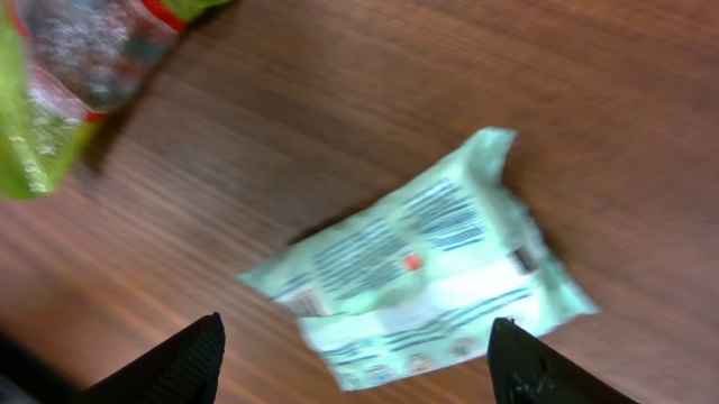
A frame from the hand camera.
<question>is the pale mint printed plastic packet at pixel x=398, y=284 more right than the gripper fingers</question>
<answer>yes</answer>
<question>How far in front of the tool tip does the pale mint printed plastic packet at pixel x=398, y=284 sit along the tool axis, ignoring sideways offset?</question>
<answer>0.038 m</answer>
